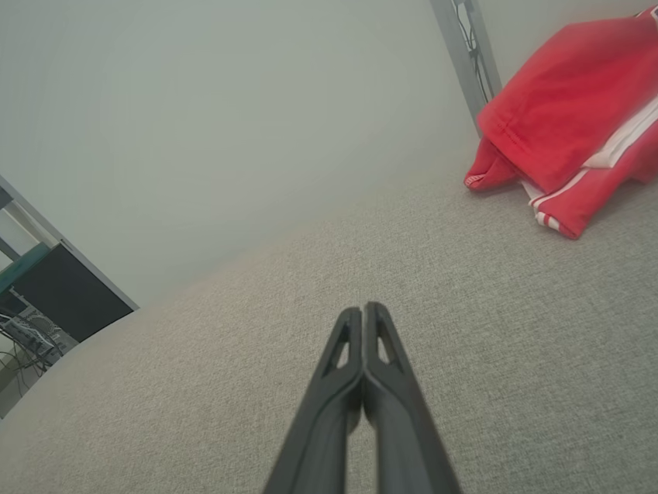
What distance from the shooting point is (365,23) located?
2.289 ft

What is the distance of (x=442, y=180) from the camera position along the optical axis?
1.388ft

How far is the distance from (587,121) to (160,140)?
0.779 metres

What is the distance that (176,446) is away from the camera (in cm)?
30.7

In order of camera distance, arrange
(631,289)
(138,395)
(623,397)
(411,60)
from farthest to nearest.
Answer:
1. (411,60)
2. (138,395)
3. (631,289)
4. (623,397)

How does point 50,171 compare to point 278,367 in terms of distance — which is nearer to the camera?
point 278,367

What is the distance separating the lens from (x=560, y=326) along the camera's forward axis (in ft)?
0.653

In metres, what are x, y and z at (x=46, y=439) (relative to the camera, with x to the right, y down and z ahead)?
(-0.347, 0.235, 0.464)

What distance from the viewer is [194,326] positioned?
0.472m

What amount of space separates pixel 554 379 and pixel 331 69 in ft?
2.258

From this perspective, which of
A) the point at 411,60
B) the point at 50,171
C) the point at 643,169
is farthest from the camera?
the point at 50,171

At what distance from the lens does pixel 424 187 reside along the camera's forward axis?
0.434 metres

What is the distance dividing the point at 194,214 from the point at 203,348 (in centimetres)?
54.3

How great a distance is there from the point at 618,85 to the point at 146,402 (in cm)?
49.7

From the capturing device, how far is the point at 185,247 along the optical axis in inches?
36.83

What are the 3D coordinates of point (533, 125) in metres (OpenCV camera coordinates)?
(0.159, -0.095, 0.294)

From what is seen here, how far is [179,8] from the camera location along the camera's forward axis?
28.05 inches

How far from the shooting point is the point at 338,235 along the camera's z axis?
0.447 metres

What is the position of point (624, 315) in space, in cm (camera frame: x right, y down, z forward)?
(15.6, 3.6, 18.6)

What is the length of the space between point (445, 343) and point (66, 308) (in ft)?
5.352

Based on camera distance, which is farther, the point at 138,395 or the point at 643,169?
the point at 138,395

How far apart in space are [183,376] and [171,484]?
0.411 ft

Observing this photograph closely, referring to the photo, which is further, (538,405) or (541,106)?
(541,106)
